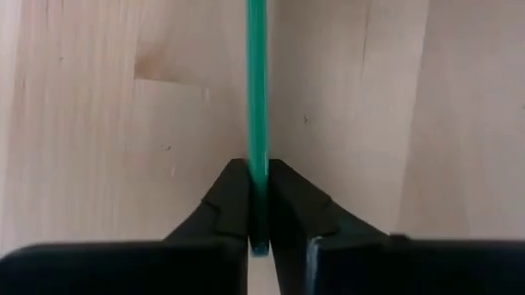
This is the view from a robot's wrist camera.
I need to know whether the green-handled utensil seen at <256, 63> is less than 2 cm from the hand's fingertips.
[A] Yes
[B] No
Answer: B
